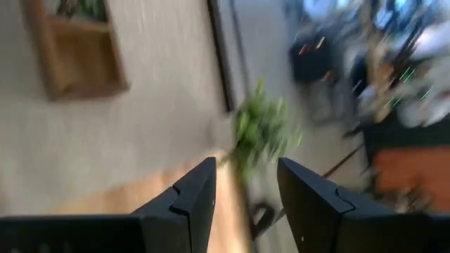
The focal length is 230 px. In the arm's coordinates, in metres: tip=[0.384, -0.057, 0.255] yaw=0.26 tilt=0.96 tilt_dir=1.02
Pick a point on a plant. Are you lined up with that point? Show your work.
Plant: at (261, 133)
Going straight down, the gripper lands at: (86, 176)
Error right in the picture ≈ 0.221 m
Error up in the picture ≈ 0.074 m
Picture right, in the arm's axes = (cos(yaw), sin(yaw)) = (cos(0.26), sin(0.26)) = (0.966, 0.257)
Picture up, in the arm's axes = (-sin(yaw), cos(yaw)) = (-0.257, 0.966)
Move = error right × picture right + error up × picture up = 0.221 × (0.966, 0.257) + 0.074 × (-0.257, 0.966) = (0.194, 0.128) m
Goal = tip + move = (0.384, -0.057) + (0.194, 0.128) = (0.578, 0.071) m
Distance to move = √(0.194² + 0.128²) = 0.232 m
Lined up (within 0.02 m)? 0.232 ≥ 0.02, so no
